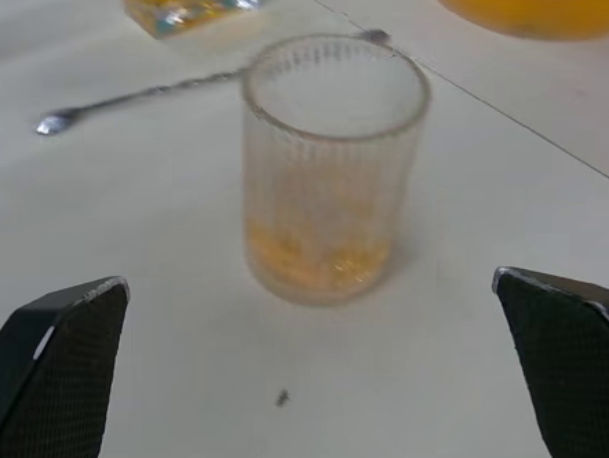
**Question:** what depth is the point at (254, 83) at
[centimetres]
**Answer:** 19.9cm, roughly.

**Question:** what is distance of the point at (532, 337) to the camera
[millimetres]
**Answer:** Around 94mm.

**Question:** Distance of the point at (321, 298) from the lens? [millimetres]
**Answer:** The depth is 239mm.

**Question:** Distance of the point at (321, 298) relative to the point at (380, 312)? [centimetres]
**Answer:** I get 2.7cm.

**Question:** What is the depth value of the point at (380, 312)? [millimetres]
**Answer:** Approximately 243mm.

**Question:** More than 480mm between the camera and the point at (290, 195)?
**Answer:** No

